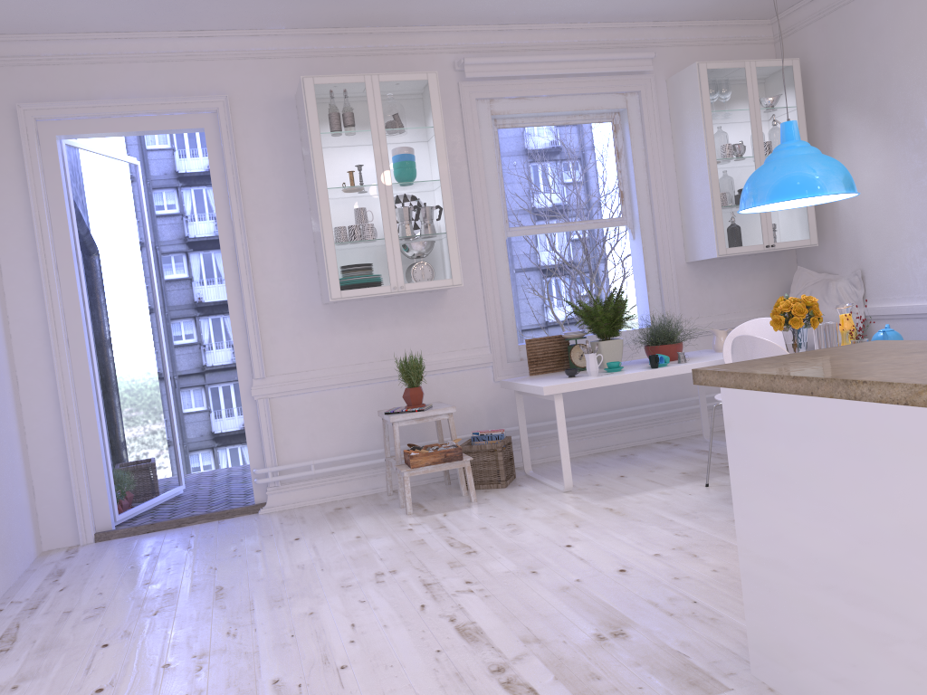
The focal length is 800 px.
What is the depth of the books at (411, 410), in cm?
477.3
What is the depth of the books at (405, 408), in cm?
477.3
